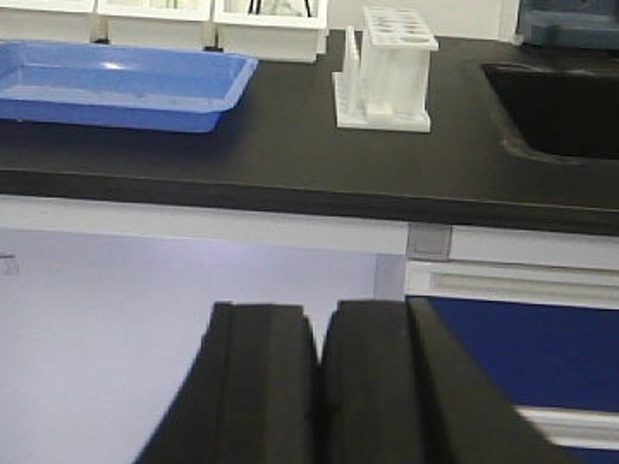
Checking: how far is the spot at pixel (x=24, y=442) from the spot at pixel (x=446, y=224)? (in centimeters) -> approx 83.9 centimeters
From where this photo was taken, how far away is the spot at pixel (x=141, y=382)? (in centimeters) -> I'd say 125.6 centimeters.
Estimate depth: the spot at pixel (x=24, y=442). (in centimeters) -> 130.6 centimeters from the camera.
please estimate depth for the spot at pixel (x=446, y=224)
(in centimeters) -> The spot at pixel (x=446, y=224) sits about 74.5 centimeters away.
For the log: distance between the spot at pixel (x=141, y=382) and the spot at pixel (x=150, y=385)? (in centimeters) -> Somewhere around 1.3 centimeters.
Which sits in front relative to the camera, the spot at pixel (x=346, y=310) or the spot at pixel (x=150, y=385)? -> The spot at pixel (x=346, y=310) is closer to the camera.
